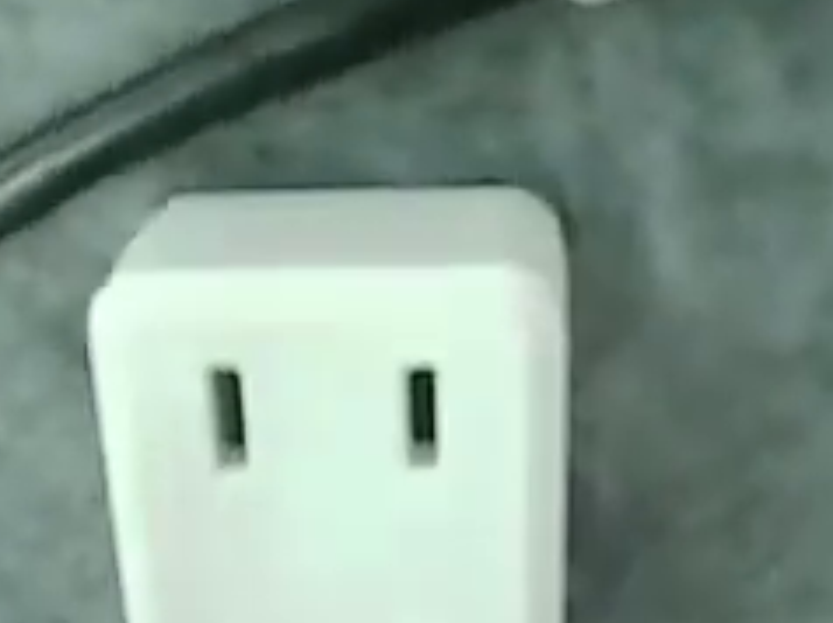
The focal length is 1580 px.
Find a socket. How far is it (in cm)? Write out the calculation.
Pixel: (327, 547)
Endpoints: (121, 563), (566, 553)
Size in the image = √((566 − 121)² + (563 − 553)²) = 445 px
Real size ≈ 3.0 cm
Depth = focal length × real size / size in the image = 1580 × 3.0 / 445 = 10.7 cm
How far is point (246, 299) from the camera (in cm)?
9.5
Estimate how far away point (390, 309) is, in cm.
9.4
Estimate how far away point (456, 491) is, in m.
0.100
